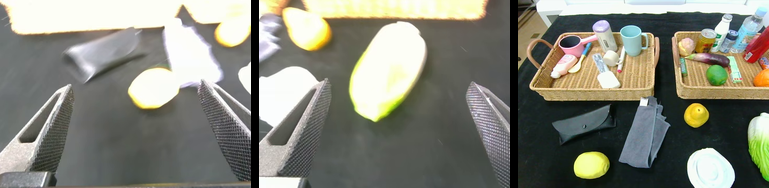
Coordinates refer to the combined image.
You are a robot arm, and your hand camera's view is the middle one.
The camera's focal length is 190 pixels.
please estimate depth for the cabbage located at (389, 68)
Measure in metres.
I'd estimate 0.272 m.

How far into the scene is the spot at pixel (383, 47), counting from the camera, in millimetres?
Maybe 294 mm.

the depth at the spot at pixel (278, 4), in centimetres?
Around 46.9 cm.

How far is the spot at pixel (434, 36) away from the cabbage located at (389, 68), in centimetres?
15.8 cm or so.

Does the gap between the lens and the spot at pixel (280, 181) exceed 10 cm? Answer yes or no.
no

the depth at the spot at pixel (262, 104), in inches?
The depth is 12.8 in.

